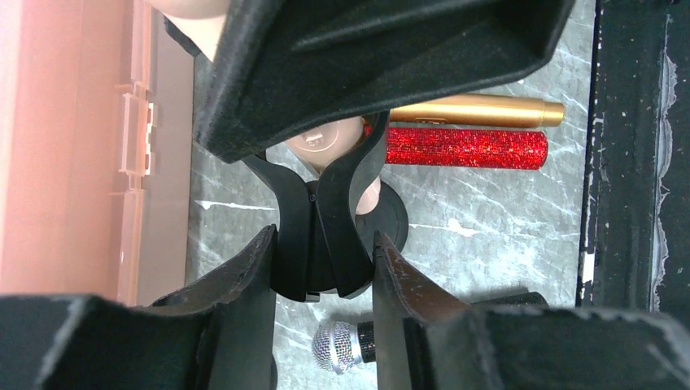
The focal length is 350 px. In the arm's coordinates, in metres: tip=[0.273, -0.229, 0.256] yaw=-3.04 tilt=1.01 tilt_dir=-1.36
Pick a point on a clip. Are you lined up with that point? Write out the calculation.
Clip: at (338, 187)
Spot straight below the gripper: (329, 238)
Error right in the picture ≈ 0.008 m
Error up in the picture ≈ 0.018 m
Picture right, in the arm's axes = (cos(yaw), sin(yaw)) = (cos(-3.04), sin(-3.04)) = (-0.995, -0.101)
Picture up, in the arm's axes = (-sin(yaw), cos(yaw)) = (0.101, -0.995)
Move = error right × picture right + error up × picture up = 0.008 × (-0.995, -0.101) + 0.018 × (0.101, -0.995) = (-0.006, -0.019) m
Target = tip + move = (0.273, -0.229) + (-0.006, -0.019) = (0.267, -0.248) m
Length of the move = √((-0.006)² + (-0.019)²) = 0.01992 m
Lined up (within 0.02 m)? 0.01992 < 0.02, so yes
